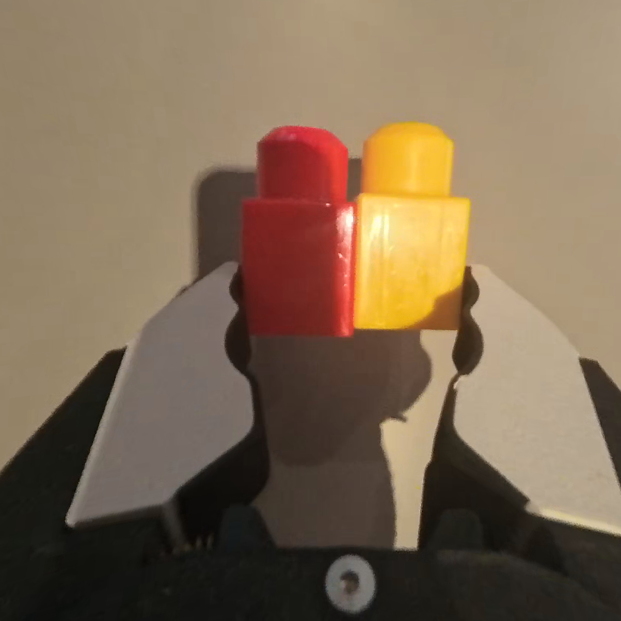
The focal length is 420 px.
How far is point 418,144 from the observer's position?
0.363ft

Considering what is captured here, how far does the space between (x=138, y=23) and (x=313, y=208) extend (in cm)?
14.6

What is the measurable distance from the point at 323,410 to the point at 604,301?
0.147 m

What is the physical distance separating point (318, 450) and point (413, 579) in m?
0.139

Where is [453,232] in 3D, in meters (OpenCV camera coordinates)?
(0.040, -0.022, 0.111)

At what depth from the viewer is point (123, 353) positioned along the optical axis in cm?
9.5

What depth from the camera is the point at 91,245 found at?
0.185 meters

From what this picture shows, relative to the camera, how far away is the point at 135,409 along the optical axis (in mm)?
80

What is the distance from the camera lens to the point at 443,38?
0.626 ft

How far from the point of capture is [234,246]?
0.187 metres

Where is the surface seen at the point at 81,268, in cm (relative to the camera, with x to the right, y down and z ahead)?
(-9.4, -1.8, 18.5)

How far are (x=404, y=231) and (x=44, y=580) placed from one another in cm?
9.8

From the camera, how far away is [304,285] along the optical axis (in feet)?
0.380

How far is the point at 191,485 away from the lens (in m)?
0.067

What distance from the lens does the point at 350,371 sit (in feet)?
0.612

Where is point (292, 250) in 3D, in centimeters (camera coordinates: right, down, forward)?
(-0.4, -1.7, 11.4)
